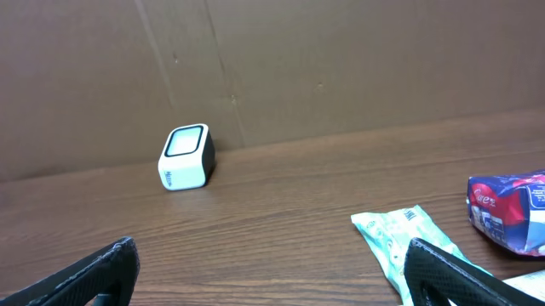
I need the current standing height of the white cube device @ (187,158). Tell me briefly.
I'd say 8.7 centimetres.

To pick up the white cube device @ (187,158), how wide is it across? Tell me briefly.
That'd be about 10.7 centimetres.

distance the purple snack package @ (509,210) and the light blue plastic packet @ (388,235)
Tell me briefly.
About 10.9 centimetres, straight-line.

